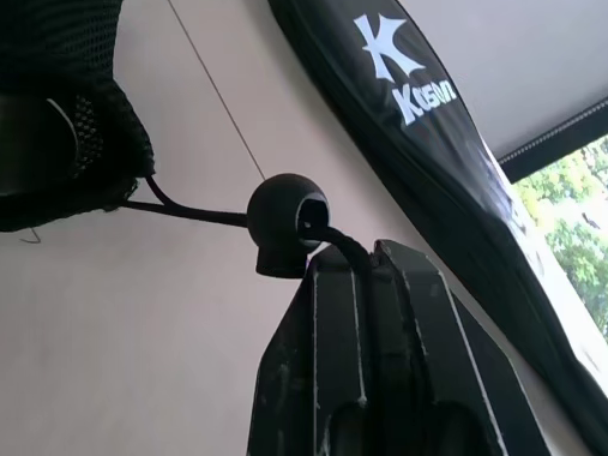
- the surface at <319, 337>/the surface at <83, 143> farther from lens: the surface at <83, 143>
- the surface at <390, 325> distance from viewpoint: 70 millimetres
- the surface at <254, 36> depth: 338 millimetres
- depth reading for the surface at <348, 157>: 355 millimetres
- the surface at <280, 327> depth: 74 millimetres
